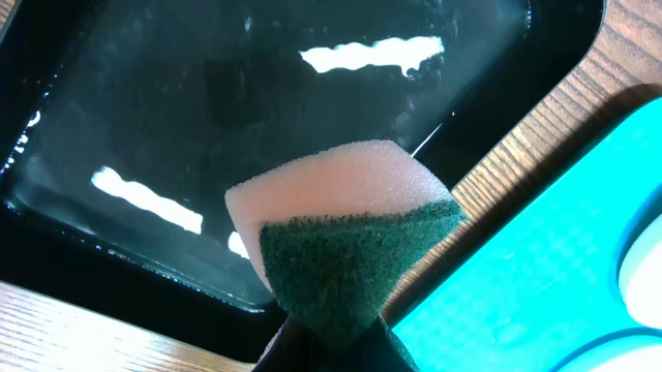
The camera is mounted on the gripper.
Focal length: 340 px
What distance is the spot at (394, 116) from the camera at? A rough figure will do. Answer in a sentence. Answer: The z-distance from the camera to the spot at (394, 116) is 20 cm.
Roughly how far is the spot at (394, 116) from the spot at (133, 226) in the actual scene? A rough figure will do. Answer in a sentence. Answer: In the real scene, the spot at (394, 116) and the spot at (133, 226) are separated by 16 cm, point to point.
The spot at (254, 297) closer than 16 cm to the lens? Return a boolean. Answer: false
